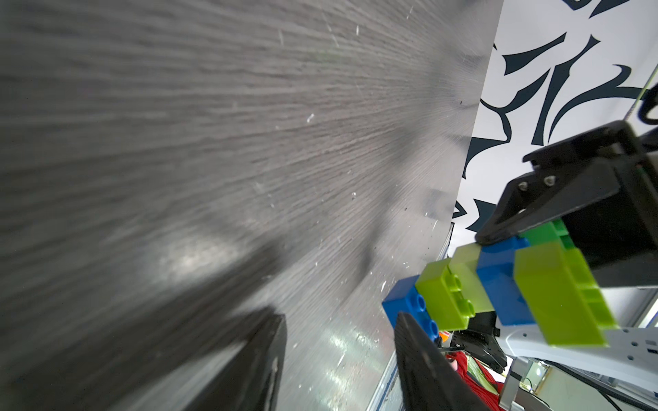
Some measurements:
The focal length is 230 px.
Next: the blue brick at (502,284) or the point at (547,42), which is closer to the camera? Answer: the blue brick at (502,284)
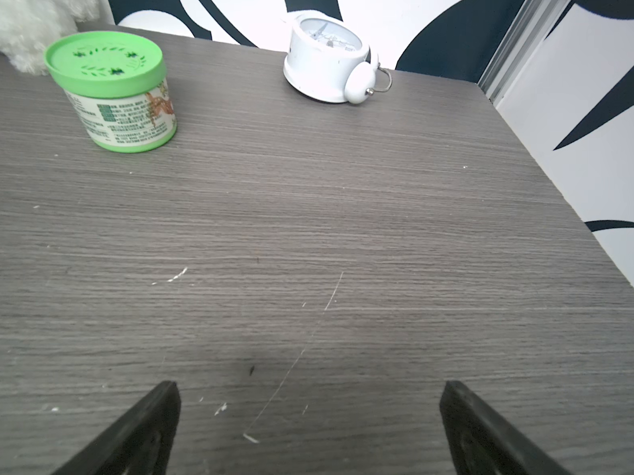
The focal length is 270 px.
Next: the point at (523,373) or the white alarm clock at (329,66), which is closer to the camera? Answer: the point at (523,373)
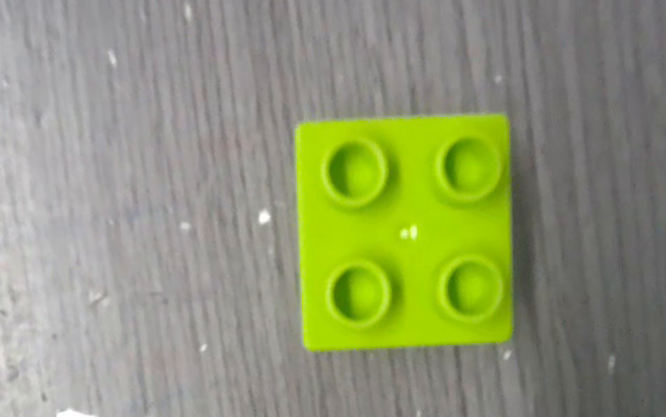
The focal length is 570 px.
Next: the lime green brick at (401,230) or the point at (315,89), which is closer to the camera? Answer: the lime green brick at (401,230)
